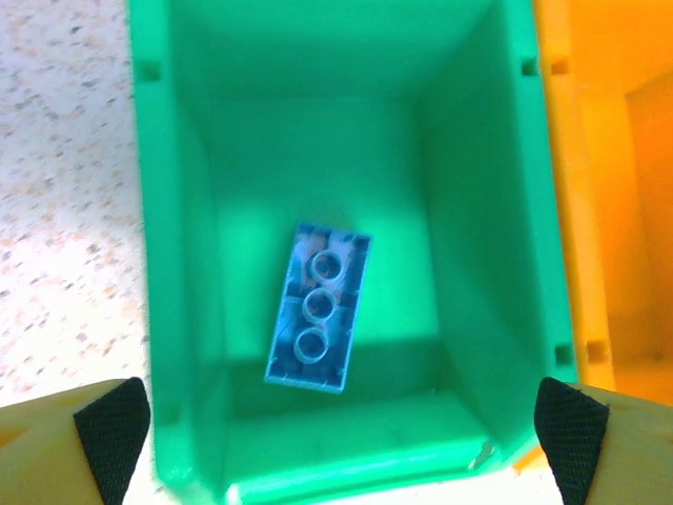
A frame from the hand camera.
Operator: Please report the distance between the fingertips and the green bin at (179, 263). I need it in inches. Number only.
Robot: 2.1
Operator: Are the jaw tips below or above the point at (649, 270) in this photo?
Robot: below
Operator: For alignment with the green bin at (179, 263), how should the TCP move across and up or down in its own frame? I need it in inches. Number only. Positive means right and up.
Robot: (-1.7, 0.9)
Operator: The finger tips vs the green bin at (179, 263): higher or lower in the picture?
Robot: lower
